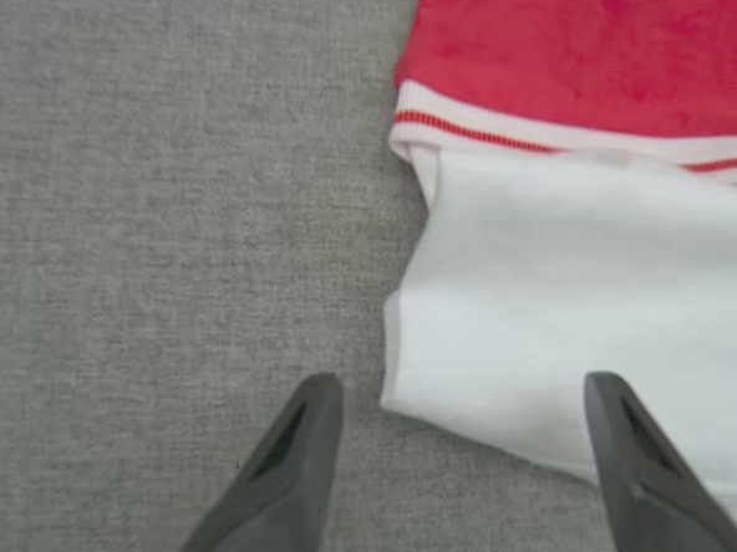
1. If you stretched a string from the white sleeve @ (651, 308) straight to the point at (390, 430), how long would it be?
5.7cm
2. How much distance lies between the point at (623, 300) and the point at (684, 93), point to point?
5.4cm
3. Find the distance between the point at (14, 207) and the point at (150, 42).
4.4cm
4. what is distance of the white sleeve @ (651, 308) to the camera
11.3cm
